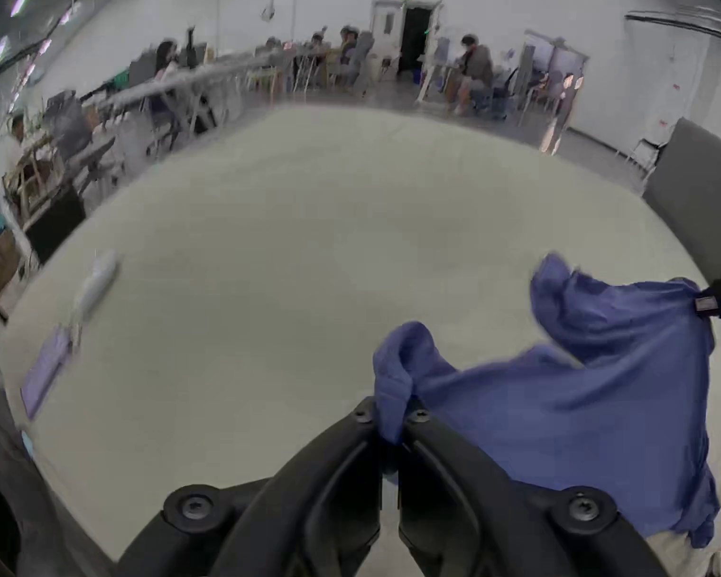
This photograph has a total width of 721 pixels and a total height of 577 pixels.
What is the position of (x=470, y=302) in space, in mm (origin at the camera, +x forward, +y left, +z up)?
(340, -147, -20)

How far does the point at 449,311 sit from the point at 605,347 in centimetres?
24.5

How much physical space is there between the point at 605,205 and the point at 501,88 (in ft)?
13.43

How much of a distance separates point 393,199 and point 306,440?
1.406ft

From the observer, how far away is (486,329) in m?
0.31

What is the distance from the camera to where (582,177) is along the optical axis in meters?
0.76

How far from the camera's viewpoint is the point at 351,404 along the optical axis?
256 millimetres

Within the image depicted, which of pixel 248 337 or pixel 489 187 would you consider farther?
pixel 489 187

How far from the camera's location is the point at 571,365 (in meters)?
0.27

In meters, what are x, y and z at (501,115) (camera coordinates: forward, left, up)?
(3.443, -2.275, 2.884)

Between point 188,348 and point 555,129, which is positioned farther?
point 555,129

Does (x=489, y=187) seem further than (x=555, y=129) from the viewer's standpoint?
No

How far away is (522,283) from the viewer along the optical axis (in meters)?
0.37

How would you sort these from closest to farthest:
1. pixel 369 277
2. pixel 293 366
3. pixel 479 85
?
1. pixel 293 366
2. pixel 369 277
3. pixel 479 85

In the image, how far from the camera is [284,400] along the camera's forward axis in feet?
0.84

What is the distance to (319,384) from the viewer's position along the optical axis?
270 millimetres

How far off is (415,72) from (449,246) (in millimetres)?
6938

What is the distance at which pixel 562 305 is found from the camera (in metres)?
0.32

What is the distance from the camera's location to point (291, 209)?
464mm

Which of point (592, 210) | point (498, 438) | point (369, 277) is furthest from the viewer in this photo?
point (592, 210)

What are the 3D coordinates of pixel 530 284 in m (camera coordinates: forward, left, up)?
(0.364, -0.261, 0.005)

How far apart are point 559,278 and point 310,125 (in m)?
0.87

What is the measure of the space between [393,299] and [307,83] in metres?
5.11
